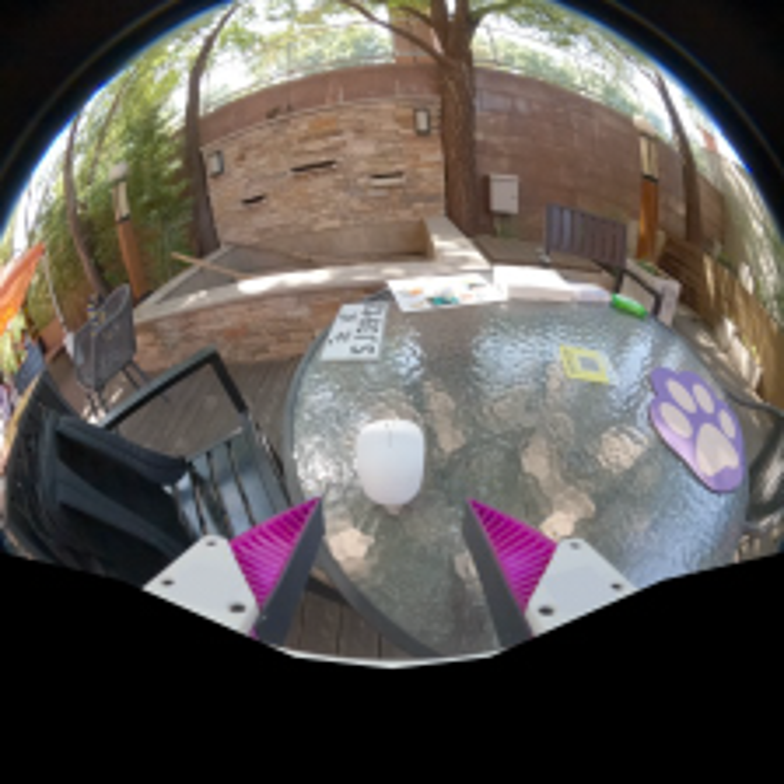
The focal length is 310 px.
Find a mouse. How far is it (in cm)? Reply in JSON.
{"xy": [390, 453], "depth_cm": 25.9}
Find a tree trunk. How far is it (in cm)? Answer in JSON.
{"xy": [204, 239], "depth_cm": 272.3}
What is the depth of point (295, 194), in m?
2.60
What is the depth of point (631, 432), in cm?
28.3
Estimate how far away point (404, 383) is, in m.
0.38
